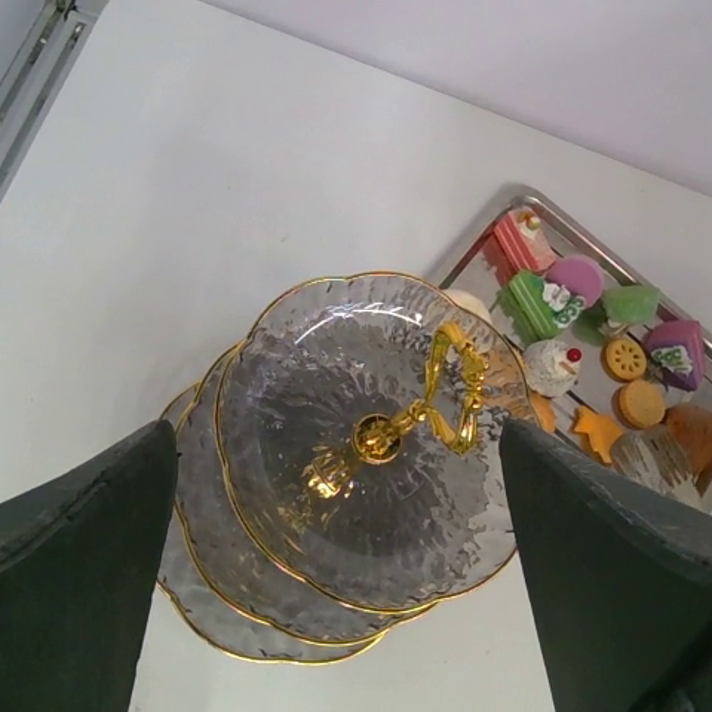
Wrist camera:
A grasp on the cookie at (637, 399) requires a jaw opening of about 5.3 cm.
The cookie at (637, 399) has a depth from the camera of 62.8 cm.
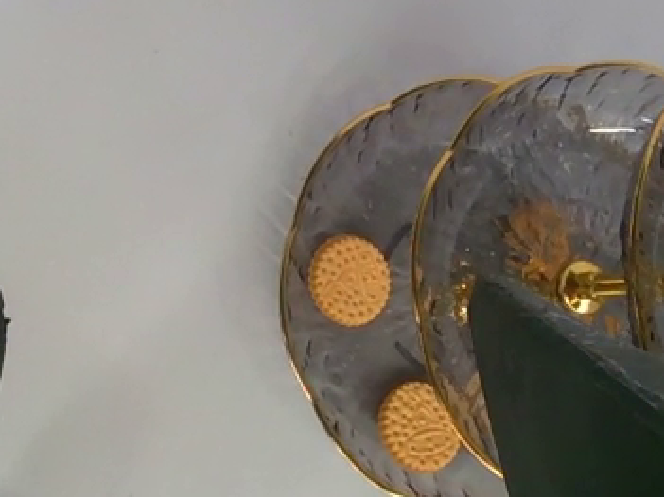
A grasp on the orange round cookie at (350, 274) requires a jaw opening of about 4.6 cm.
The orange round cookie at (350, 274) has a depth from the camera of 44.7 cm.
